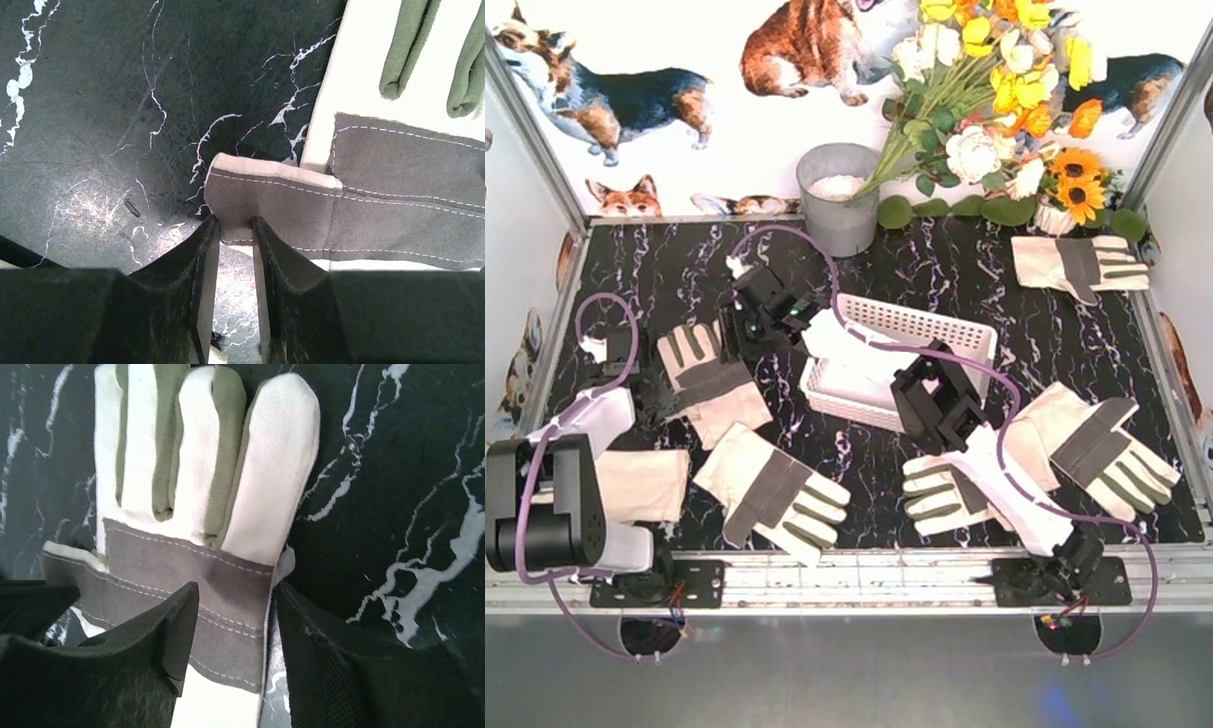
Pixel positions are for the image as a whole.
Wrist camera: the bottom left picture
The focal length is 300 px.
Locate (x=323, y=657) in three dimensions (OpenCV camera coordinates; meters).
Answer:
(0.019, 0.026, 0.071)

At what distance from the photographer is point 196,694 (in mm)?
198

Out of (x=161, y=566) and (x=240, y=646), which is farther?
(x=161, y=566)

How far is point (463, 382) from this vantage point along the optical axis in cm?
10.8

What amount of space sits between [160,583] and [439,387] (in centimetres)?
17.5

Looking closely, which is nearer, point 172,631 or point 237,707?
point 172,631

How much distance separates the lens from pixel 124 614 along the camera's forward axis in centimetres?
20.9

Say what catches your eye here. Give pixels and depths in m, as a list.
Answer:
- flat glove (189, 493): 0.168 m

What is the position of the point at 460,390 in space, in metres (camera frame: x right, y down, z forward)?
(0.080, -0.058, 0.108)

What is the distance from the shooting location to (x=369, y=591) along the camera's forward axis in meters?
0.133

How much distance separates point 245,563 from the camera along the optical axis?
0.159 metres

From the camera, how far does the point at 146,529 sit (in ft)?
0.627

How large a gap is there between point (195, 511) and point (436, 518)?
116 mm

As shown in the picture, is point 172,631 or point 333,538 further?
point 333,538

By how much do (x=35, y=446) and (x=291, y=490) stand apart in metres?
0.209

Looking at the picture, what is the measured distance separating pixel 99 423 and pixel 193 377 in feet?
0.267

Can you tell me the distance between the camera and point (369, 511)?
128 millimetres

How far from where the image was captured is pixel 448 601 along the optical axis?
12.0 cm
